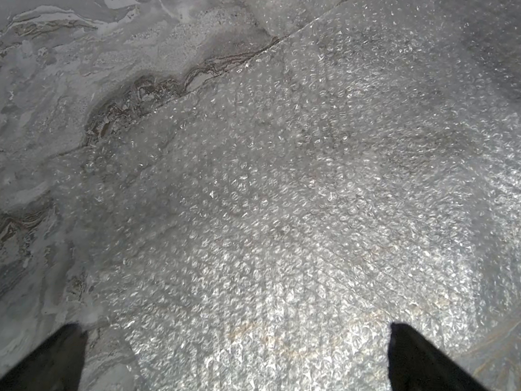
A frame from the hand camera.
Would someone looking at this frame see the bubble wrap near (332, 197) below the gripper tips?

No.

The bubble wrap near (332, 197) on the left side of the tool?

No.

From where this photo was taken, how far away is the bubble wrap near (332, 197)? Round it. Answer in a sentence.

The estimated depth of the bubble wrap near (332, 197) from the camera is 29cm.

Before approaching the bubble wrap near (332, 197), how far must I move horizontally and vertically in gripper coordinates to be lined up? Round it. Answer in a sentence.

To line the gripper up with the bubble wrap near (332, 197) in its own frame, it should move 8cm right and 6cm down.

